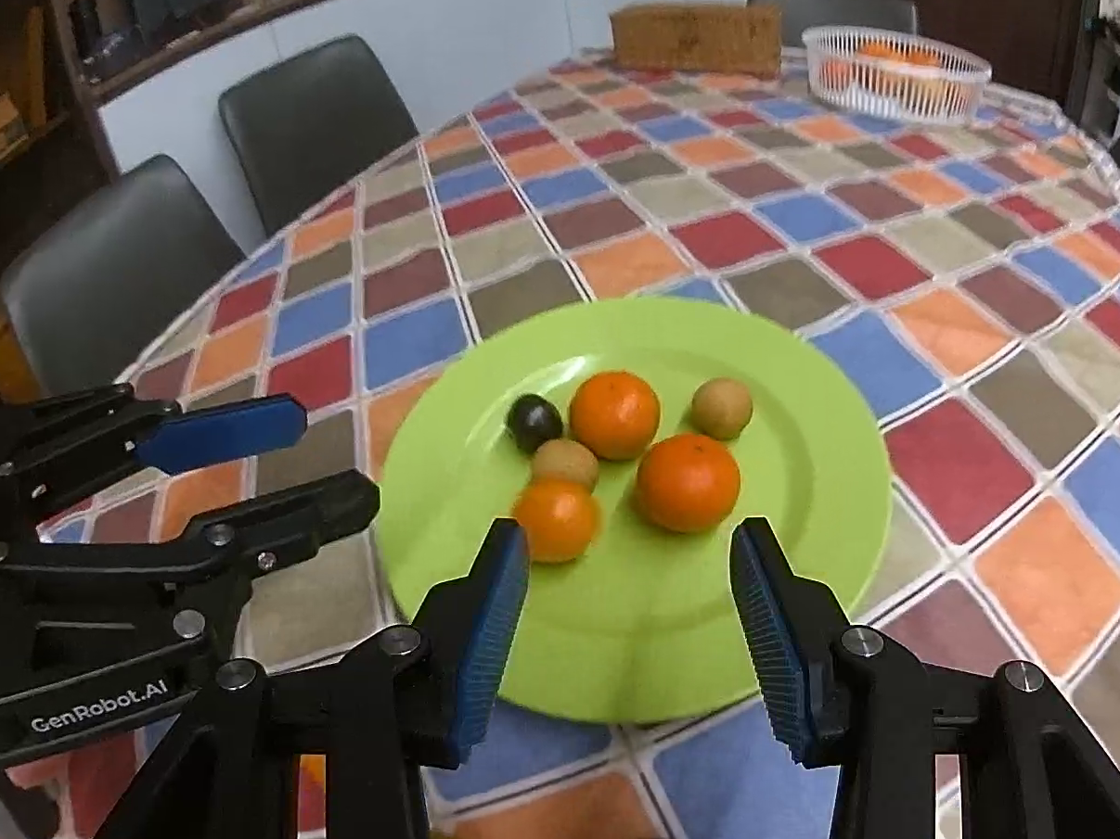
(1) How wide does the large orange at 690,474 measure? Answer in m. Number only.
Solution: 0.039
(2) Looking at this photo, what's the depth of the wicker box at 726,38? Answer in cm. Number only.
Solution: 70.8
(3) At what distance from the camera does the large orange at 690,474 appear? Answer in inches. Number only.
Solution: 8.1
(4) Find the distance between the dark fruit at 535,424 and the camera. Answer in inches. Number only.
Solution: 9.7
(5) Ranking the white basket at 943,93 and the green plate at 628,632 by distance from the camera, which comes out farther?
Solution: white basket
